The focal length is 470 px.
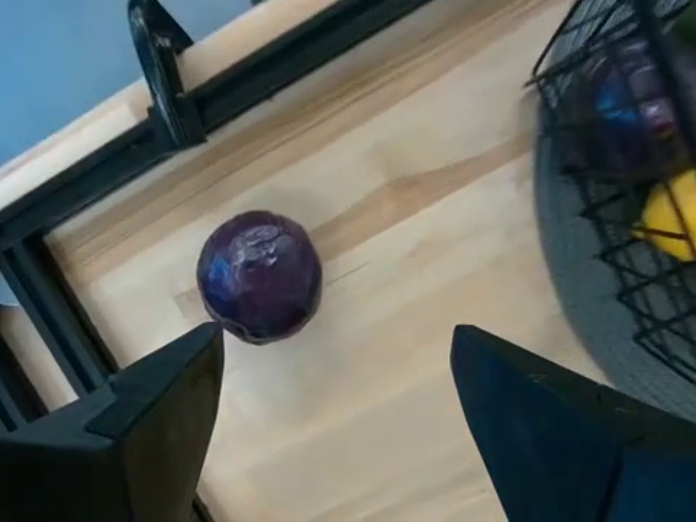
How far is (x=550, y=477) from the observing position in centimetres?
7.6

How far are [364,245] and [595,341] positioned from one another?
14.1cm

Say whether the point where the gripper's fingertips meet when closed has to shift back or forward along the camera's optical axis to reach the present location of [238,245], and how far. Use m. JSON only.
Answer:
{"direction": "forward", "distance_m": 0.109}

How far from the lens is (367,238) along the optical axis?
0.267m

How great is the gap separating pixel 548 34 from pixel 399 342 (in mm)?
185

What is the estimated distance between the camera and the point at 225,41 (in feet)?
0.811

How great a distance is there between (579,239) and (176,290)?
0.751 ft

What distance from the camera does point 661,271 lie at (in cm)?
27.3

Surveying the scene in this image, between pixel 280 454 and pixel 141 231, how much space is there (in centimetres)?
15.6

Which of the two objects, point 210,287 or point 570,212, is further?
point 570,212

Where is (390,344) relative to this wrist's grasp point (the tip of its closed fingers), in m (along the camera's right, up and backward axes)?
(0.024, -0.028, -0.164)

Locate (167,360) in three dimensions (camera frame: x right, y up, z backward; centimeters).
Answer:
(-3.2, -1.8, -8.0)

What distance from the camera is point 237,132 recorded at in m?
0.259

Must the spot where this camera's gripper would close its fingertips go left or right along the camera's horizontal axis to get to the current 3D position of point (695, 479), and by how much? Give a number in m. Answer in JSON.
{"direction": "right", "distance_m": 0.037}

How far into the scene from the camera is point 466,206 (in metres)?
0.268

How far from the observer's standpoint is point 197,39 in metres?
0.276

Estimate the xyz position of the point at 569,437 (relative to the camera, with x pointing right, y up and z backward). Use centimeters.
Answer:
(3.2, -2.6, -7.1)

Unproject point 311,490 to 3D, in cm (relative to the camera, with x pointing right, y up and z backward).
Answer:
(-2.3, -13.9, -28.0)

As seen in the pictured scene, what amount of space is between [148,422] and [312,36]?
0.226 m

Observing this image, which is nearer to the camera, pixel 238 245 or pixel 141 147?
pixel 238 245

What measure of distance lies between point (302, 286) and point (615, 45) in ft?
0.586

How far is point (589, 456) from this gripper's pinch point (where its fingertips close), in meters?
0.054

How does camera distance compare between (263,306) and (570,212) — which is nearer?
(263,306)

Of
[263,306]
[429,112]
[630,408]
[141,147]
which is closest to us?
[630,408]

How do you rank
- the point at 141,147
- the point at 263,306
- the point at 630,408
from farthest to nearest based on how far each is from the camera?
the point at 141,147 > the point at 263,306 > the point at 630,408

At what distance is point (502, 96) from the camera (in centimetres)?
26.2

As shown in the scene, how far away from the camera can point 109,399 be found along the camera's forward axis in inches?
2.54
